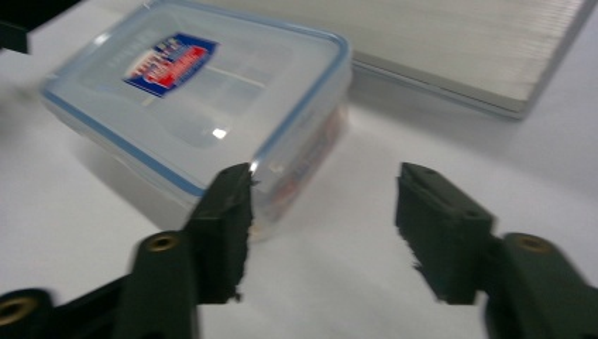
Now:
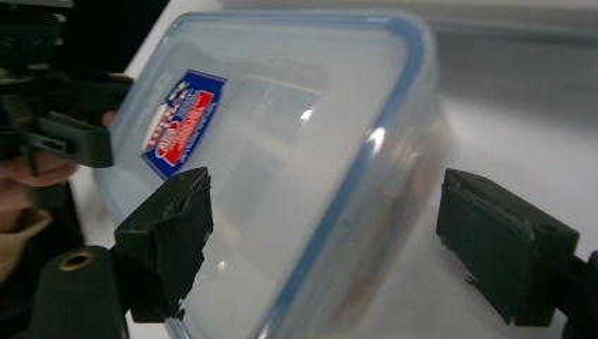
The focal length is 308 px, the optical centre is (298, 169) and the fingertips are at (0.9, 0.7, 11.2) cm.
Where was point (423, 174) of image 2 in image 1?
[333, 126]
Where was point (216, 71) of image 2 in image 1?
[207, 37]
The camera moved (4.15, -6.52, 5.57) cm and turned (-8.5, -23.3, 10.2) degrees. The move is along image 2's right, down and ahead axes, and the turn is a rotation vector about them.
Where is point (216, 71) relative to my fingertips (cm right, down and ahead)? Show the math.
In image 1: (207, 37)
Lens distortion: small
Corrected for the turn = (207, 37) rotated by (8.5, 23.3, -10.2) degrees = (306, -5)
Disparity in x = 306 - 216 = 90 px
Pixels from centre = 306 - 298 = 8 px
Depth = (focal length * move right - pixels from centre * move ahead) / disparity = (308 * 4.15 - 8 * 5.57) / 90 = (1278.2 - 44.56) / 90 = 1233.64 / 90 = 13.7 cm
Right of the camera = (x - centre x) * depth / focal length = (216 - 298) * 13.7 / 308 = -3.6 cm
Down from the camera = (y - centre y) * depth / focal length = (71 - 169) * 13.7 / 308 = -4.4 cm
From the fingertips = (right, down, depth) - fingertips = (-3.6, -4.4, 13.7) - (0.9, 0.7, 11.2) = (-4.5, -5.1, 2.5) cm
Between the fingers? no
